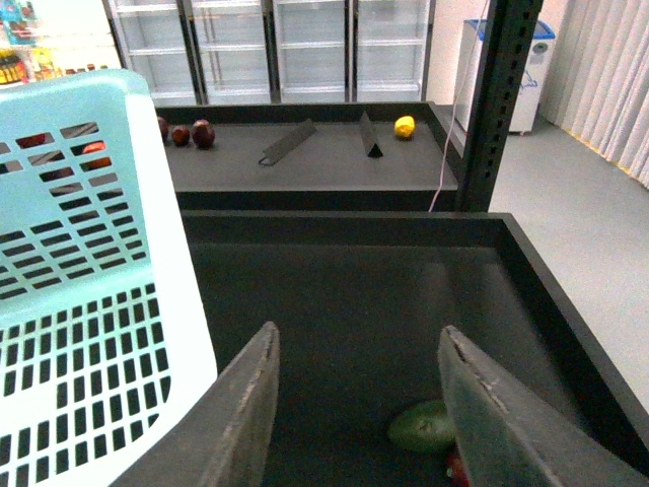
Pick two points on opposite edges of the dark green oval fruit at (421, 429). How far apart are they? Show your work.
Real size ≈ 5.3 cm
Opposite edges: (421, 404), (421, 451)
Size in pixels = 451 - 404 = 47 px
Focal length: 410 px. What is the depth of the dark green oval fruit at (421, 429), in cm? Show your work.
Depth = focal length · real size / size in pixels = 410 · 5.3 / 47 = 46.2 cm
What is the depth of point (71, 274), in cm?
39.2
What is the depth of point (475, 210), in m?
0.861
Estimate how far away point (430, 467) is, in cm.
46.7
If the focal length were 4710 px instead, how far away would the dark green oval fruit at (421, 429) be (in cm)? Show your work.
Depth = focal length · real size / size in pixels = 4710 · 5.3 / 47 = 531.1 cm
